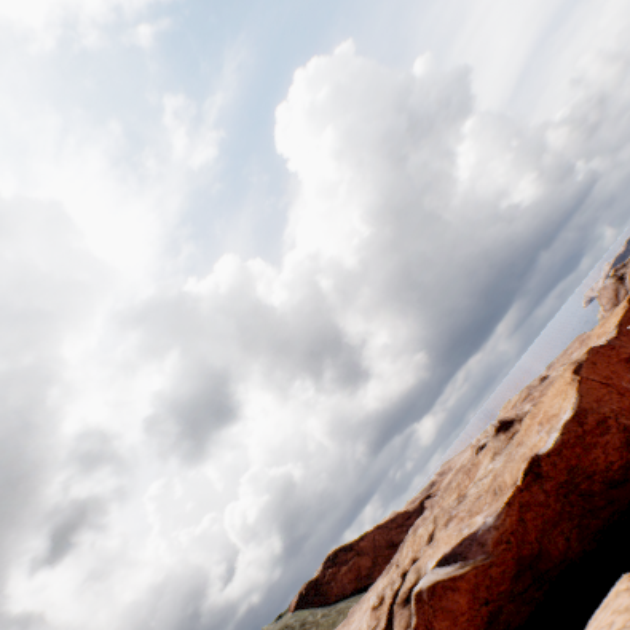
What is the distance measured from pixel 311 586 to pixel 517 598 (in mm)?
48777

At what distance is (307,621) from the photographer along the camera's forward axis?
202 feet

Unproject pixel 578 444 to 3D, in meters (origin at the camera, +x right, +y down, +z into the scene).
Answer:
(16.34, 8.46, 32.79)

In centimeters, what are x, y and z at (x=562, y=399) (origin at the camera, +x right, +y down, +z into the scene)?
(1716, 636, 3703)

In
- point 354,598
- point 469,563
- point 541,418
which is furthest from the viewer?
point 354,598

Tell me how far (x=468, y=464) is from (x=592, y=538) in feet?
97.9

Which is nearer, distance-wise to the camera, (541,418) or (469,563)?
(469,563)

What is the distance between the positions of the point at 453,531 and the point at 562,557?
20.5 ft

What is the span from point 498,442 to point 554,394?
16726 millimetres

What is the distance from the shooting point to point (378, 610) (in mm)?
39200

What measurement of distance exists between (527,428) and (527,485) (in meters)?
9.53

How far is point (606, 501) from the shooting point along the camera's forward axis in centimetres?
3300

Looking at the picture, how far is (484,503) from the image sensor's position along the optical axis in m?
38.1

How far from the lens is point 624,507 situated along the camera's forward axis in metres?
33.3

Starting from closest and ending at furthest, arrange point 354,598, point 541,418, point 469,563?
point 469,563 → point 541,418 → point 354,598

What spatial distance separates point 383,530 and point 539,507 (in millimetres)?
48216

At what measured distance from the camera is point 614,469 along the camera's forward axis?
32976 millimetres

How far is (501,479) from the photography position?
3852 centimetres

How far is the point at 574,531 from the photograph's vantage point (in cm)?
3187

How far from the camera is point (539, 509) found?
103 ft

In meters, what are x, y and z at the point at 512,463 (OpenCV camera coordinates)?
(14.81, 11.61, 38.93)

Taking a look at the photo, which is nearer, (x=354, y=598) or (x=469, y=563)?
(x=469, y=563)

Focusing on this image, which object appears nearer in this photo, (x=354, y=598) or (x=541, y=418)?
(x=541, y=418)
